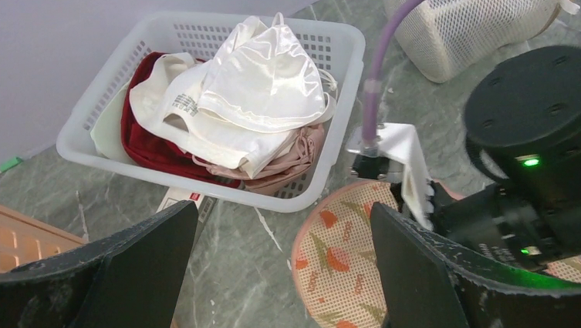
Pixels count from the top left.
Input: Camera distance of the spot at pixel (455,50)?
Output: 39.7 centimeters
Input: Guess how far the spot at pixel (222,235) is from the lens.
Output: 43.1 centimeters
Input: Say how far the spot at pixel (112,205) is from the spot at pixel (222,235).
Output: 18.1 centimeters
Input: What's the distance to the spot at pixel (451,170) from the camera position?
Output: 41.8 centimeters
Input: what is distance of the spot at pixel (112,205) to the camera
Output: 48.4 centimeters
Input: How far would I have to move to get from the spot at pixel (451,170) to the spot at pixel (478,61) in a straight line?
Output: 16.5 centimeters
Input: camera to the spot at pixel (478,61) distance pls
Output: 45.5 centimeters
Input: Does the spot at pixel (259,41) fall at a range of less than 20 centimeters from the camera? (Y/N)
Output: N
